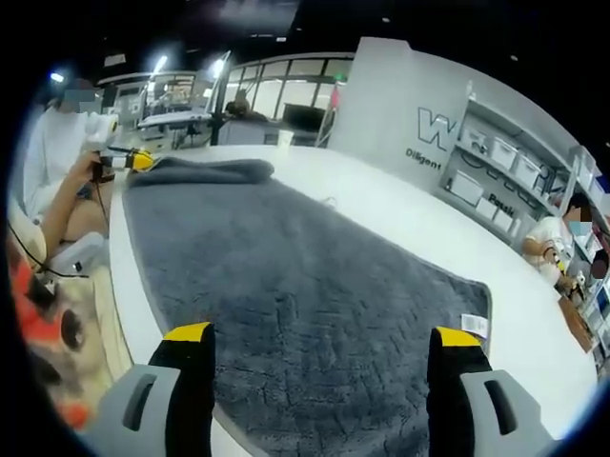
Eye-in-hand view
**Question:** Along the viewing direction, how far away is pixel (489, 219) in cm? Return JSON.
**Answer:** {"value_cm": 158.0}

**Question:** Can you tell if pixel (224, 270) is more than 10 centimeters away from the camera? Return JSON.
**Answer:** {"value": true}

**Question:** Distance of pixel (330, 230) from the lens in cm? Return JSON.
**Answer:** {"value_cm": 31.2}

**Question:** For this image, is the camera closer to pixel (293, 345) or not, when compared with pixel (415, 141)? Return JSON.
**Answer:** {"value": true}

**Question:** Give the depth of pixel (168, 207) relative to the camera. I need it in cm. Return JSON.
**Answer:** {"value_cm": 25.1}

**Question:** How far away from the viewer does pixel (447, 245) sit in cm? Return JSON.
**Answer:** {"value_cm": 40.9}

